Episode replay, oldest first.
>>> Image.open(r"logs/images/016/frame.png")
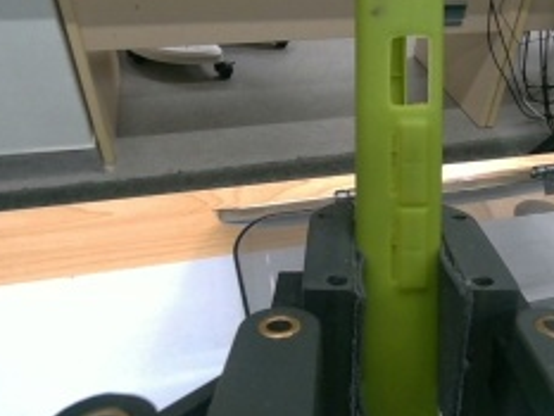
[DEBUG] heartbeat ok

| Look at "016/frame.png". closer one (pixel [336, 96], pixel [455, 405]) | pixel [455, 405] |
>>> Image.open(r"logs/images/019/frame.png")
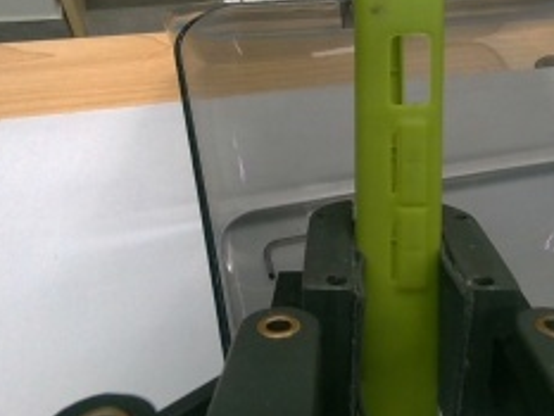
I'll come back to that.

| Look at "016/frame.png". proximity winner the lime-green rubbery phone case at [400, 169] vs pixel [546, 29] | the lime-green rubbery phone case at [400, 169] |
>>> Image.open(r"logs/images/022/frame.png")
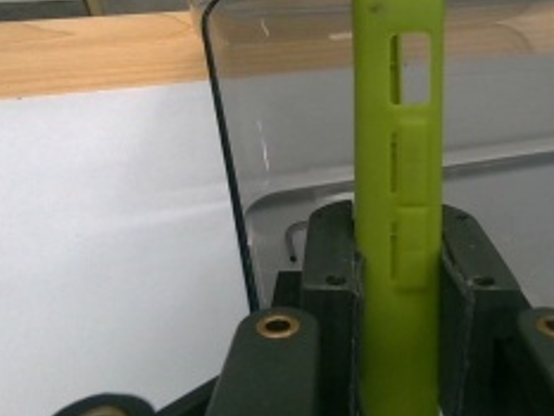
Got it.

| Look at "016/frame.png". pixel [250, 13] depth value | 1.30 m |
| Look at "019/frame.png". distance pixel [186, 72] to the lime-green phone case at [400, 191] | 0.08 m |
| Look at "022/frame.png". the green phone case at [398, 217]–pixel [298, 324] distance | 0.03 m |
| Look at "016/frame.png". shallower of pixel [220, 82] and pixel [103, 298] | pixel [103, 298] |
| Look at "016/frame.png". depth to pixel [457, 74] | 1.74 m |
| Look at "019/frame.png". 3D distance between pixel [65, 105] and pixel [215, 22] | 0.18 m |
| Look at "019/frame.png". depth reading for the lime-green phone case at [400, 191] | 0.09 m |
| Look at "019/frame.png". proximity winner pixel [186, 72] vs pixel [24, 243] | pixel [186, 72] |
